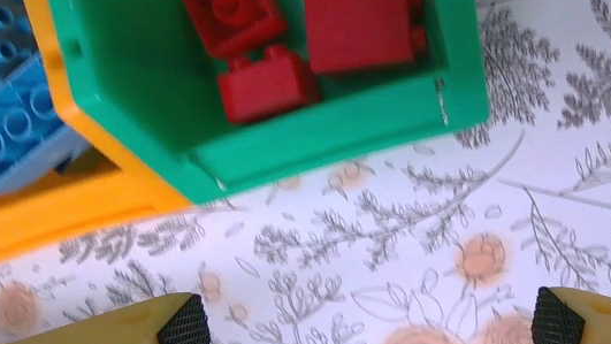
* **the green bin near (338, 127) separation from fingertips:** 78 millimeters.
